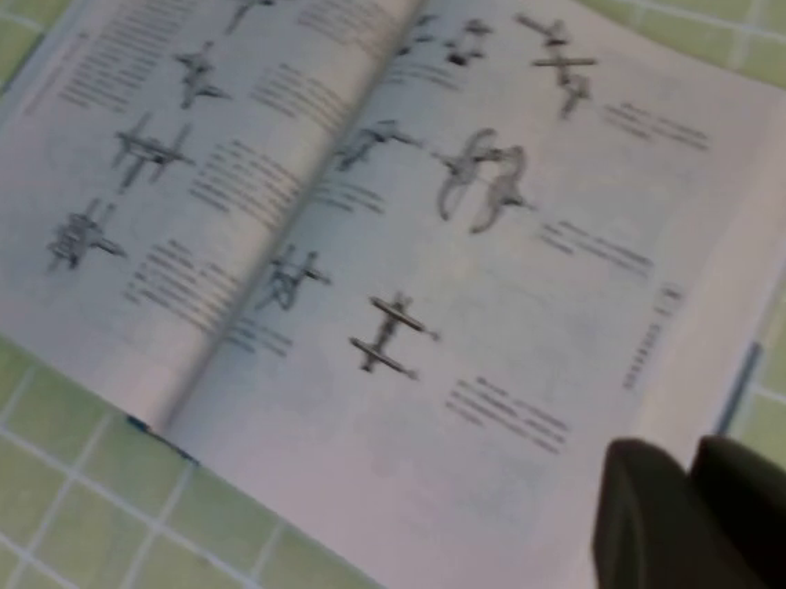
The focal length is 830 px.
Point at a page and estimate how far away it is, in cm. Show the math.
Location: (459, 320)
Opposite edges: (349, 561), (592, 13)
Size in pixels = √((592 − 349)² + (561 − 13)²) = 599 px
True size ≈ 26.7 cm
Distance from the camera = focal length × true size / size in pixels = 830 × 26.7 / 599 = 37.0 cm
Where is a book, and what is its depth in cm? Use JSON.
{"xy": [395, 233], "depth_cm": 35.9}
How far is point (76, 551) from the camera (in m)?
0.363
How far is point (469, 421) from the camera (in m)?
0.332
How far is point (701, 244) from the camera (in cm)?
34.7
